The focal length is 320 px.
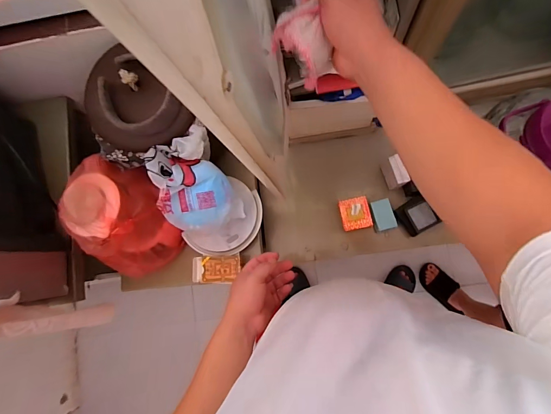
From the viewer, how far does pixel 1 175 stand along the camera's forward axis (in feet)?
1.920

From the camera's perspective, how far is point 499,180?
0.273 meters

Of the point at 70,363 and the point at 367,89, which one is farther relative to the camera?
the point at 70,363

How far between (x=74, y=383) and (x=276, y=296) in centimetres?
138.3

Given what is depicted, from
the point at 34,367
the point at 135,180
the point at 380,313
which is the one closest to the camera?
the point at 380,313

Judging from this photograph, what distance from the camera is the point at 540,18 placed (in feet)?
2.634

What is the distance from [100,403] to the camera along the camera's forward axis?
145.0 cm

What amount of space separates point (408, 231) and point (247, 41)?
2.163ft

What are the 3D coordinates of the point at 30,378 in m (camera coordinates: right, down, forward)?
(-0.980, 0.688, 1.323)

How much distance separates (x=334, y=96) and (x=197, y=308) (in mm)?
1176

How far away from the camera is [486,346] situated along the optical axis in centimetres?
26.9

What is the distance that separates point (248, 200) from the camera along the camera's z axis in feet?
2.379

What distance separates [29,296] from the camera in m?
0.592

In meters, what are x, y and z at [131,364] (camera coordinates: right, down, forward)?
(-0.652, 0.714, 1.483)

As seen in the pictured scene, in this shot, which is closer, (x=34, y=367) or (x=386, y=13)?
(x=386, y=13)

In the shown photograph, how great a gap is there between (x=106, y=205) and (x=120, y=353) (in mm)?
1178

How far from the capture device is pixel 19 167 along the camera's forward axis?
0.626 metres

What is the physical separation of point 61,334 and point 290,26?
1.609 metres

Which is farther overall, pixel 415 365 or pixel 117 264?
pixel 117 264

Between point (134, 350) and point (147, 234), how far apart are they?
107.2 cm

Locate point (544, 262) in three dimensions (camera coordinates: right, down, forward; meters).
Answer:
(0.211, 0.043, 0.240)

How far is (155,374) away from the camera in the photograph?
1526 millimetres

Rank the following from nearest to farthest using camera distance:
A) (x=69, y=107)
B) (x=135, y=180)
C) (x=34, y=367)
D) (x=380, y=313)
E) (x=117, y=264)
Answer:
(x=380, y=313) < (x=135, y=180) < (x=117, y=264) < (x=69, y=107) < (x=34, y=367)
